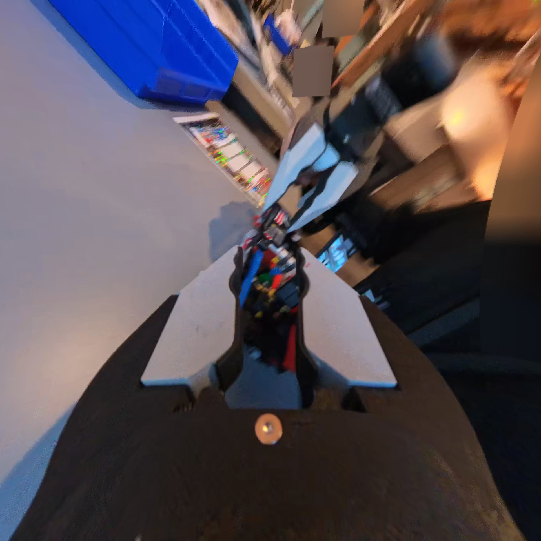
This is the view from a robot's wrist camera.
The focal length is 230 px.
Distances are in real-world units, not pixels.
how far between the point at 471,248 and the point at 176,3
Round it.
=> Roughly 60 centimetres.
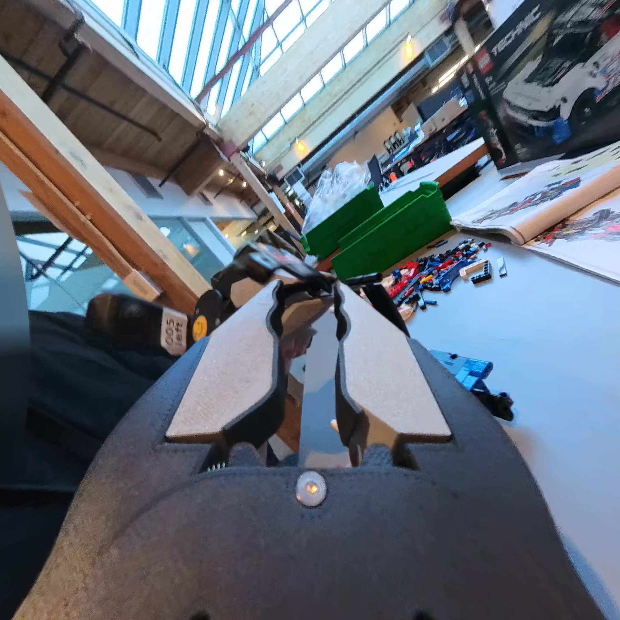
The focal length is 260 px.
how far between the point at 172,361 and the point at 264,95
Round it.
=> Roughly 585 centimetres.
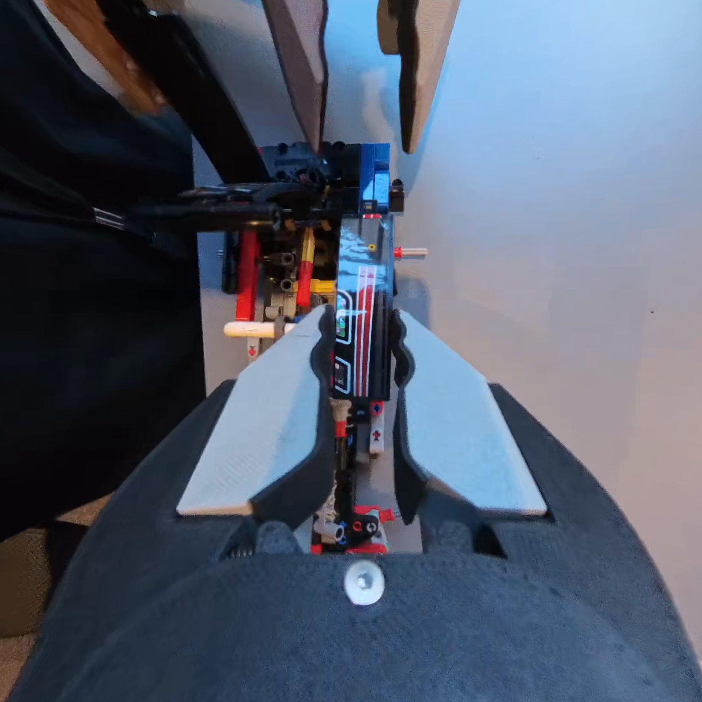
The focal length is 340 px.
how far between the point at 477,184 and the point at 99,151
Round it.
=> Roughly 24 centimetres.
